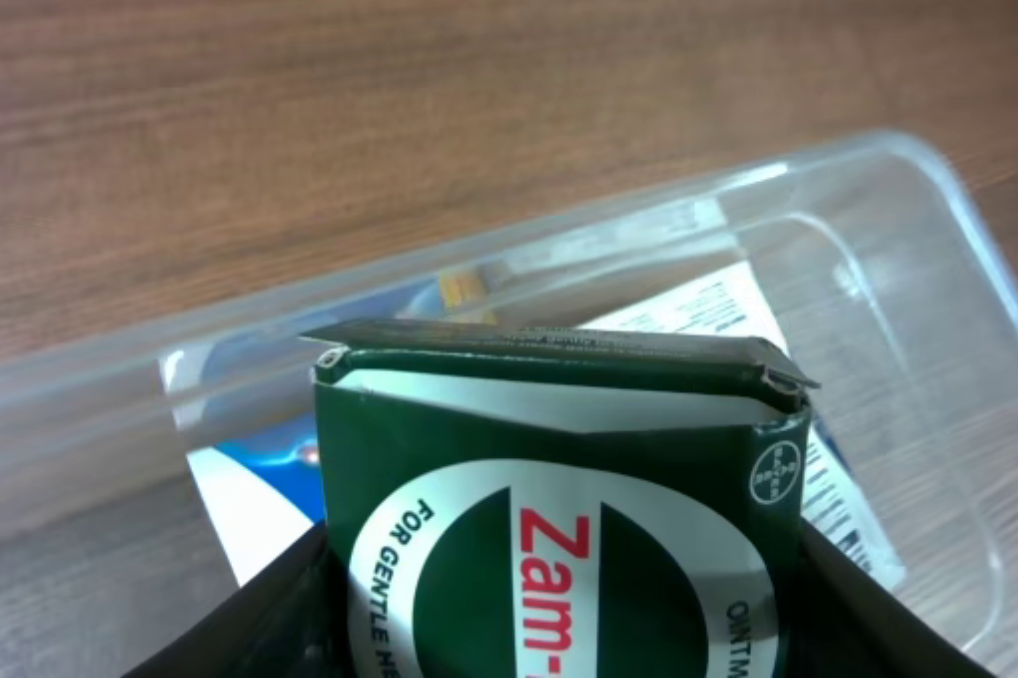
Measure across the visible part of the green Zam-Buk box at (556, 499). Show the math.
True size ~ 5.3 cm
Endpoints: (326, 499), (799, 499)
Apparent size = 799 - 326 = 473 px
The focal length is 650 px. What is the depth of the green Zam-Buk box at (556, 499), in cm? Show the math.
Distance from the camera = focal length * true size / apparent size = 650 * 5.3 / 473 = 7.3 cm
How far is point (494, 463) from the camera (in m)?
0.070
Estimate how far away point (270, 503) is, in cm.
14.7
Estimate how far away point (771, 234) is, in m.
0.266
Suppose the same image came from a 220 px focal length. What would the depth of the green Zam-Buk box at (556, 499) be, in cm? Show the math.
Distance from the camera = focal length * true size / apparent size = 220 * 5.3 / 473 = 2.5 cm
